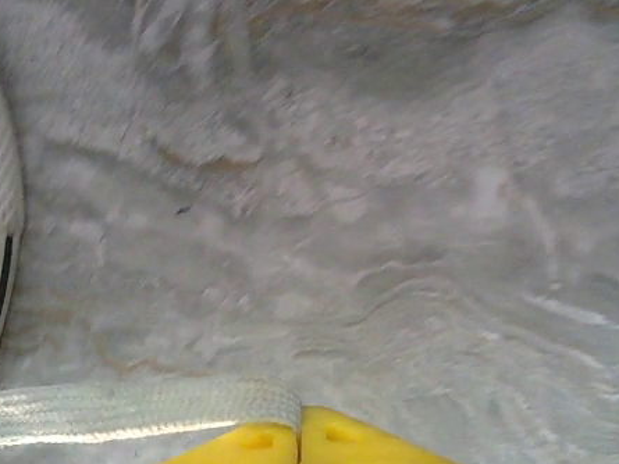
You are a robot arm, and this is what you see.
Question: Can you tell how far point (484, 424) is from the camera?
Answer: 171 mm

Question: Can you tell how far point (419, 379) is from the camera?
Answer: 174 mm

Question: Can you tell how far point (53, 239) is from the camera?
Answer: 193 mm

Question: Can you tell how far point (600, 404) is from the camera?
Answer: 167 mm

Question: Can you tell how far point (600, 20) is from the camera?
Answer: 177 mm

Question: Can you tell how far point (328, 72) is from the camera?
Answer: 186 mm

